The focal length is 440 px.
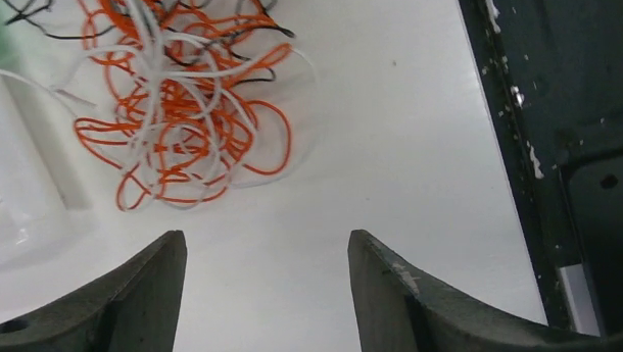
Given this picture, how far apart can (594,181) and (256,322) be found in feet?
0.66

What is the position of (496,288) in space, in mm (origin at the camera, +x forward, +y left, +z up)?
(235, -95, -58)

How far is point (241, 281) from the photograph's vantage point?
27.5 cm

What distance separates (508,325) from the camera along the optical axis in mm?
74

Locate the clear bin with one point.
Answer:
(17,170)

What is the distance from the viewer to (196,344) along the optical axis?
30.5 cm

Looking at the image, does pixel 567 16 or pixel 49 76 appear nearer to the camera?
pixel 567 16

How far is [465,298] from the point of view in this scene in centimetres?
9.2

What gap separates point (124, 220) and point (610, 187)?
10.54 inches

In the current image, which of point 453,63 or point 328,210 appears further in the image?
point 328,210

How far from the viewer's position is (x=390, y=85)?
0.703ft

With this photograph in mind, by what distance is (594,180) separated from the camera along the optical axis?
0.20 meters

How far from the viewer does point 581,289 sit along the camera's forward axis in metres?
0.22

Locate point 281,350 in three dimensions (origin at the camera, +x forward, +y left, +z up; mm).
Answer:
(286, 20, -114)

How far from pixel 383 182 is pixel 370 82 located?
51 mm

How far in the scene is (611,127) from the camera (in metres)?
0.20

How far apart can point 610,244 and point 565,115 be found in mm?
63

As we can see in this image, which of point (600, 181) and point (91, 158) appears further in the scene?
point (91, 158)
